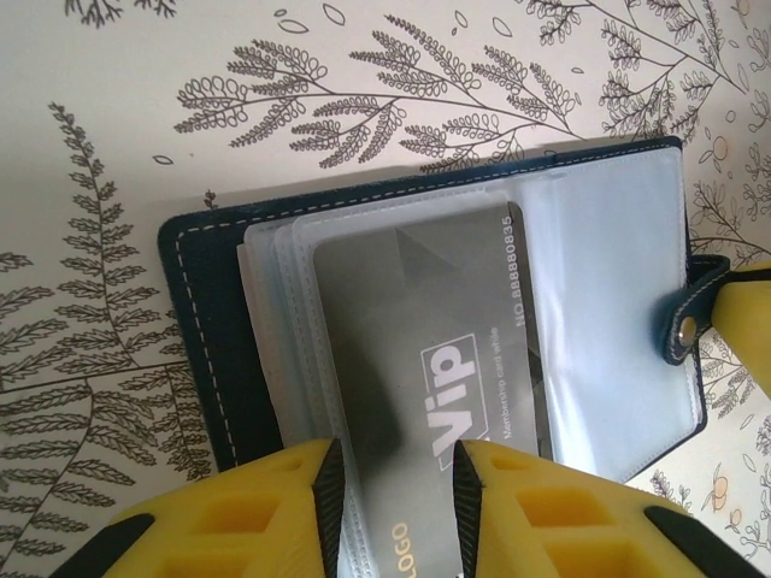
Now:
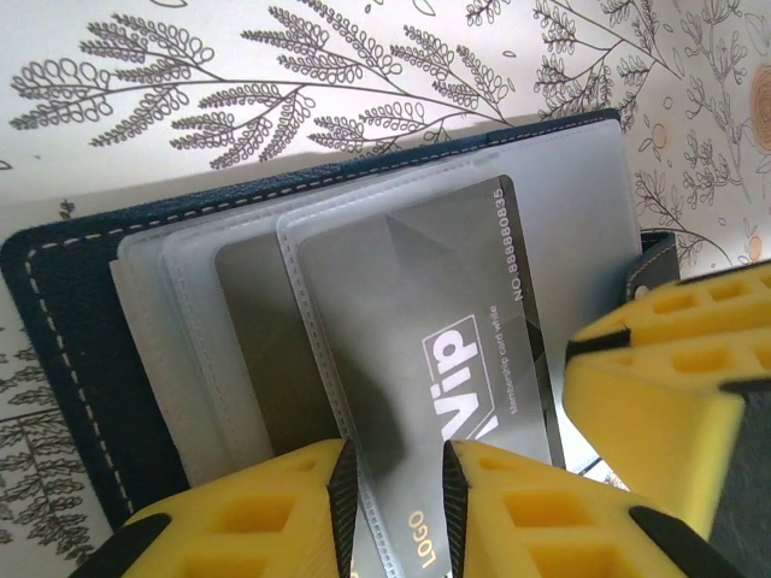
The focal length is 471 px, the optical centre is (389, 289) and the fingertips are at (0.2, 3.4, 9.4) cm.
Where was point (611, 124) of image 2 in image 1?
[668, 152]
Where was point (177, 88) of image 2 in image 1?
[297, 100]
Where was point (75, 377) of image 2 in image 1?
[202, 337]
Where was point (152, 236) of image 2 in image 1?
[268, 227]
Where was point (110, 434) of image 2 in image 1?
[224, 387]
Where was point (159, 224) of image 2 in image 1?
[274, 218]
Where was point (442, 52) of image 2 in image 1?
[517, 69]
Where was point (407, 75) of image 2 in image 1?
[485, 89]
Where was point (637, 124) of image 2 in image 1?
[698, 137]
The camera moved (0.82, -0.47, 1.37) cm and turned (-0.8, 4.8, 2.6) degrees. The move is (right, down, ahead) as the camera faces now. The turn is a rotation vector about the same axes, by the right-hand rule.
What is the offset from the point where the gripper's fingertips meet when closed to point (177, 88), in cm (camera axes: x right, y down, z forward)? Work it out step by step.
Same point in image 1: (297, 100)
Lens distortion: small
With the camera's turn undone = (297, 100) rotated by (0.8, -4.8, -2.6) degrees = (246, 94)
Parallax in x = 246 − 177 = 69 px
Pixels from centre = 246 − 389 = -143 px
Depth = (focal length × move right − pixels from centre × move ahead) ÷ parallax = (471 × 0.82 − (-143) × 1.37) ÷ 69 = (386.22 − (-195.91)) ÷ 69 = 582.13 ÷ 69 = 8.4 cm
Right of the camera = (x − centre x) × depth ÷ focal length = (177 − 389) × 8.4 ÷ 471 = -3.8 cm
Down from the camera = (y − centre y) × depth ÷ focal length = (88 − 289) × 8.4 ÷ 471 = -3.6 cm
Offset = (right, down, depth) − fingertips = (-3.8, -3.6, 8.4) − (0.2, 3.4, 9.4) = (-4.0, -7.0, -1.0) cm
Between the fingers? no
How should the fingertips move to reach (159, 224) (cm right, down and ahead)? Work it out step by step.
Same point in image 1: (274, 218)
Lens distortion: small
With the camera's turn undone = (274, 218) rotated by (0.8, -4.8, -2.6) degrees = (228, 216)
Parallax in x = 228 − 159 = 69 px
Pixels from centre = 228 − 389 = -161 px
Depth = (focal length × move right − pixels from centre × move ahead) ÷ parallax = (471 × 0.82 − (-161) × 1.37) ÷ 69 = (386.22 − (-220.57)) ÷ 69 = 606.79 ÷ 69 = 8.8 cm
Right of the camera = (x − centre x) × depth ÷ focal length = (159 − 389) × 8.8 ÷ 471 = -4.3 cm
Down from the camera = (y − centre y) × depth ÷ focal length = (224 − 289) × 8.8 ÷ 471 = -1.2 cm
Offset = (right, down, depth) − fingertips = (-4.3, -1.2, 8.8) − (0.2, 3.4, 9.4) = (-4.5, -4.6, -0.6) cm
Between the fingers? no
